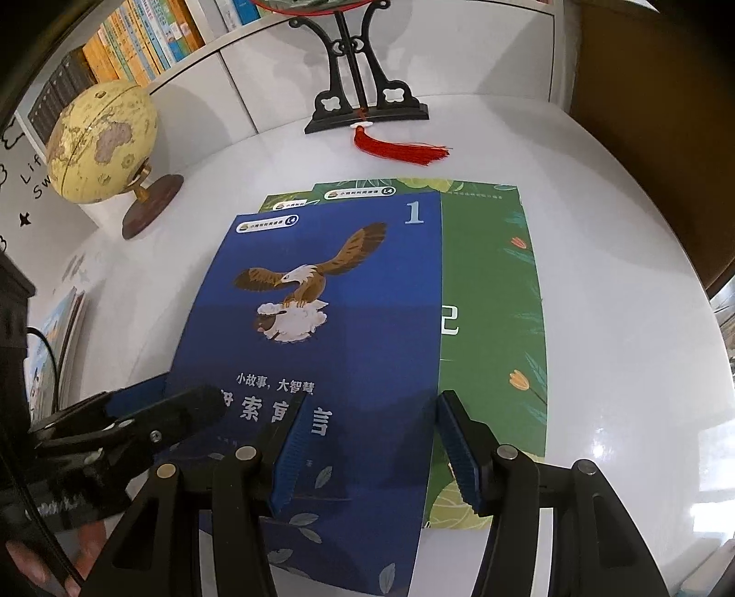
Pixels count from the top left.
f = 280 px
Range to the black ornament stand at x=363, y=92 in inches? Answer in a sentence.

I'd say 9.9 inches.

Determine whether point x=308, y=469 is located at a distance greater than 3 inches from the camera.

Yep.

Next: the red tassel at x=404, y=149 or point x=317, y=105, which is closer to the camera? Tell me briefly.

the red tassel at x=404, y=149

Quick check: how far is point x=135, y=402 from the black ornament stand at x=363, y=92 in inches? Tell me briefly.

Around 14.7 inches.

